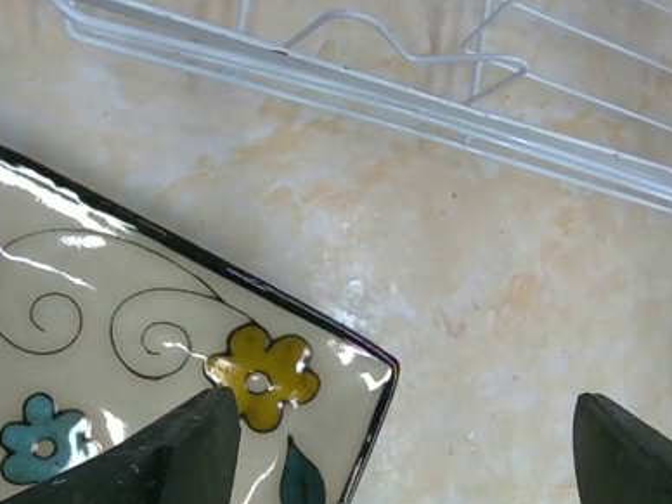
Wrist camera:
**From the camera's point of view, which is nearer: the spot at (420, 430) or the spot at (646, 134)?**
the spot at (420, 430)

**please estimate depth for the spot at (312, 45)**
34.9 centimetres

**Estimate depth: the spot at (374, 369).**
33.2 centimetres

**As seen in the photo, which lies farther from the camera: the spot at (59, 399) or the spot at (633, 368)?**
the spot at (633, 368)

